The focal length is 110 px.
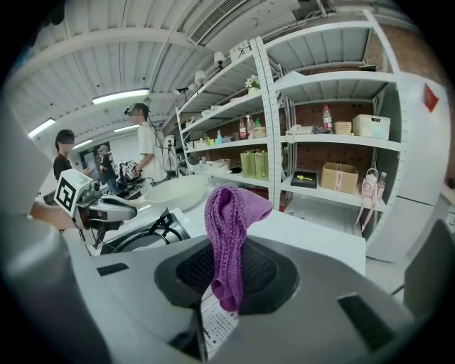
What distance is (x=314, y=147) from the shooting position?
1085mm

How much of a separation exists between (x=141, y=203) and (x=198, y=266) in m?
0.433

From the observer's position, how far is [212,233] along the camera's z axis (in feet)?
0.280

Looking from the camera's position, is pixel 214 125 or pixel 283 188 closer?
pixel 283 188

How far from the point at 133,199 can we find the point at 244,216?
1.652 meters

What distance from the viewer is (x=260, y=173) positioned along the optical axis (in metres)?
1.095

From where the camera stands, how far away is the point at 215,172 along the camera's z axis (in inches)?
65.60

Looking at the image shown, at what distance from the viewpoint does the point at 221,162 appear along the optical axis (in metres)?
1.726

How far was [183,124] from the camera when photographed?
7.103 ft

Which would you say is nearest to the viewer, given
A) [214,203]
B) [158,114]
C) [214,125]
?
[214,203]

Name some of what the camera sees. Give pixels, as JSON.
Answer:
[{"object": "pan support", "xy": [158, 221]}]

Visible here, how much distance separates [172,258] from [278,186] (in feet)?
3.392

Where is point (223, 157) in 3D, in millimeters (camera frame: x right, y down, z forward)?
(-117, -543, 2359)

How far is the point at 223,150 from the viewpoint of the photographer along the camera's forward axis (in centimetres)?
229.3

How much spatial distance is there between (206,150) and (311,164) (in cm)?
223.6

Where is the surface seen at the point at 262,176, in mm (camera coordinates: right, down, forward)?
(355, -54, 1099)

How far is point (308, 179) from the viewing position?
868 mm

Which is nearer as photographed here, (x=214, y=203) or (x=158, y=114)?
(x=214, y=203)
